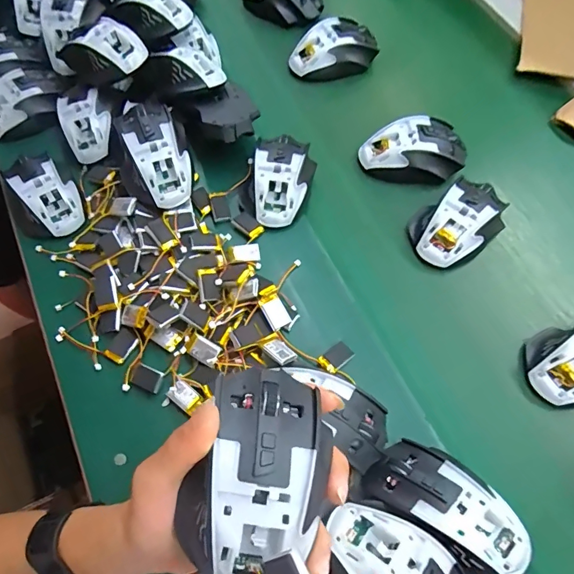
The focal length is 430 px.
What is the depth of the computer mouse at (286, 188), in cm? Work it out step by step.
Opposite edges: (282, 135), (282, 228)
True span ≈ 10.2 cm
Span in the image = 228 − 135 = 93 px
Depth = focal length × true span / span in the image = 430 × 10.2 / 93 = 47.2 cm
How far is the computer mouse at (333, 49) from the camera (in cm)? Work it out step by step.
Opposite edges: (291, 52), (378, 52)
True span ≈ 11.4 cm
Span in the image = 378 − 291 = 87 px
Depth = focal length × true span / span in the image = 430 × 11.4 / 87 = 56.3 cm
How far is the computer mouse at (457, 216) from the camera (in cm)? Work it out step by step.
Opposite edges: (418, 258), (494, 190)
True span ≈ 10.8 cm
Span in the image = √((494 − 418)² + (258 − 190)²) = 102 px
Depth = focal length × true span / span in the image = 430 × 10.8 / 102 = 45.5 cm
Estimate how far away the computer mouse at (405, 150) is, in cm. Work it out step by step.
Opposite edges: (359, 147), (466, 155)
True span ≈ 12.3 cm
Span in the image = √((466 − 359)² + (155 − 147)²) = 107 px
Depth = focal length × true span / span in the image = 430 × 12.3 / 107 = 49.4 cm
